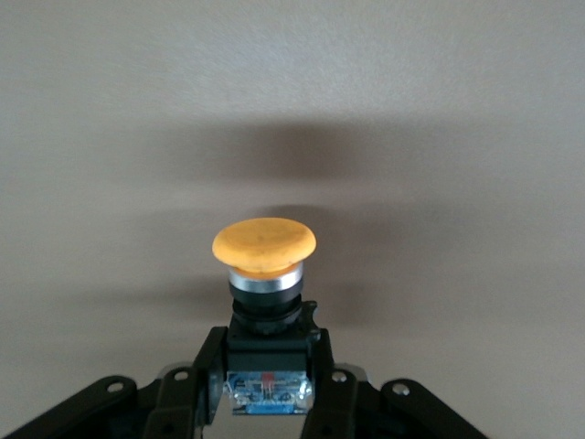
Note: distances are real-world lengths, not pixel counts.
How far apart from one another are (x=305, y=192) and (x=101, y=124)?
114 millimetres

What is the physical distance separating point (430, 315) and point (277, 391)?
11.2 cm

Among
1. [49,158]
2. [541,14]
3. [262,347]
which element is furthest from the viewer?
[49,158]

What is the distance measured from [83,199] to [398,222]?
17.7 centimetres

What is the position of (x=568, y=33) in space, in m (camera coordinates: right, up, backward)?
(0.130, 0.090, -0.168)

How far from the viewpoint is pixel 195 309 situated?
0.216 metres

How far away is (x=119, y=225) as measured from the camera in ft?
0.661

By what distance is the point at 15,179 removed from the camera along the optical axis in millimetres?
195

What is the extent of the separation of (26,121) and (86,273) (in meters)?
0.090

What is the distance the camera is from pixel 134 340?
22.4cm

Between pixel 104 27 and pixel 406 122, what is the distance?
15.7cm

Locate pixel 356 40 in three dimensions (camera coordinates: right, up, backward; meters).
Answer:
(0.030, 0.088, -0.171)

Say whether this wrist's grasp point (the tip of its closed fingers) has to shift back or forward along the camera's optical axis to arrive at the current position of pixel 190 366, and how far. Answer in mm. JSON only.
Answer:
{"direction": "back", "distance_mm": 40}

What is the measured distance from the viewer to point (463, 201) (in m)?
0.193

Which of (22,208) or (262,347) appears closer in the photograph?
(262,347)

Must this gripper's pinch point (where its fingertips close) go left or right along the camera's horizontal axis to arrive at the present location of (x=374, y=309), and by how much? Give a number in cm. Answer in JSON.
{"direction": "right", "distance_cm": 5.9}

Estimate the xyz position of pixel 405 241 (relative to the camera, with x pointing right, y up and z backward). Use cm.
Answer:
(6.3, -1.2, -20.0)

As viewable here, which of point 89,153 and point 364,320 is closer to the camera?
point 89,153

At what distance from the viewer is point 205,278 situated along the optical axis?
210 mm

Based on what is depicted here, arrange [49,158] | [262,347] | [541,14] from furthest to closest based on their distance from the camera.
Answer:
[49,158]
[541,14]
[262,347]

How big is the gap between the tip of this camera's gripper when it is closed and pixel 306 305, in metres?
0.026

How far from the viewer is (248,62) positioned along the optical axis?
17.5 centimetres

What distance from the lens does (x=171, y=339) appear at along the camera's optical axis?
223 mm

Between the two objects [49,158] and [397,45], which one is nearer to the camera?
[397,45]

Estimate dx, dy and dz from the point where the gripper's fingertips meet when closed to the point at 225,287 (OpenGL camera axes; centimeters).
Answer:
(-3.1, 2.0, -4.7)

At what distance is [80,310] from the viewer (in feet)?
0.717

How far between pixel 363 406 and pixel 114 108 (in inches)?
7.06
